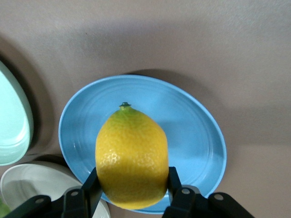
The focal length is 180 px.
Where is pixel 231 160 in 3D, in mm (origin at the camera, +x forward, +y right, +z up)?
(215, 104, -63)

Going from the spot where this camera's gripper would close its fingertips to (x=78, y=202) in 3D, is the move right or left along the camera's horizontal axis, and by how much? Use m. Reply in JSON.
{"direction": "left", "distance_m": 0.029}

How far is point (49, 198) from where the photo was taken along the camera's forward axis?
0.351 feet

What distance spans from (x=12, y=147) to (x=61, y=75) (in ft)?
0.504

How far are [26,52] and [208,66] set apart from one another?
0.702ft

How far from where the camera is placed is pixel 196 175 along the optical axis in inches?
8.45

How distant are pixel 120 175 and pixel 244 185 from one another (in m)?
0.186

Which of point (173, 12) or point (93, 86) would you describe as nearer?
point (173, 12)

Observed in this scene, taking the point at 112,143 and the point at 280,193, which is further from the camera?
the point at 280,193

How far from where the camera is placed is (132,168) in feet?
0.390

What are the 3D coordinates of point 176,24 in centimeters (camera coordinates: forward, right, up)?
(16.7, 2.9, 8.2)

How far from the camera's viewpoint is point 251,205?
0.237 meters

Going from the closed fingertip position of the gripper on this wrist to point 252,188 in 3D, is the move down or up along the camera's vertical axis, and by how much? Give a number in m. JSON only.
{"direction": "down", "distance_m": 0.042}

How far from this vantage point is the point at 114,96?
196 mm

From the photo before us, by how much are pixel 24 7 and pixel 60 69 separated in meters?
0.073

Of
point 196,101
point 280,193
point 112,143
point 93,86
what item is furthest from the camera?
point 280,193

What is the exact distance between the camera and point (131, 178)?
12.1cm

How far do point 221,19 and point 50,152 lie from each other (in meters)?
0.292

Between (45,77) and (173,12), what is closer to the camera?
(173,12)

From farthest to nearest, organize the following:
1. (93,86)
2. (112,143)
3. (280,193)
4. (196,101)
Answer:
(280,193), (93,86), (196,101), (112,143)

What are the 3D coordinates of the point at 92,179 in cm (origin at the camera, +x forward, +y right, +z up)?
(13.3, -4.1, -5.3)

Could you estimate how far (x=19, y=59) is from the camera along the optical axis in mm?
220

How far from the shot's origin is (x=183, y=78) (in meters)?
0.186

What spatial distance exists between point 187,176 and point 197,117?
8.6 centimetres

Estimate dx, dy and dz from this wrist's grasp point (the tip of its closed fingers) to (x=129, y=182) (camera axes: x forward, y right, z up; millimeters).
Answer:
(-42, -1, 9)

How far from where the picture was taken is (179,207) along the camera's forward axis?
9.4 centimetres

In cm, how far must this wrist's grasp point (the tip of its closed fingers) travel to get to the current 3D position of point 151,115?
6.6
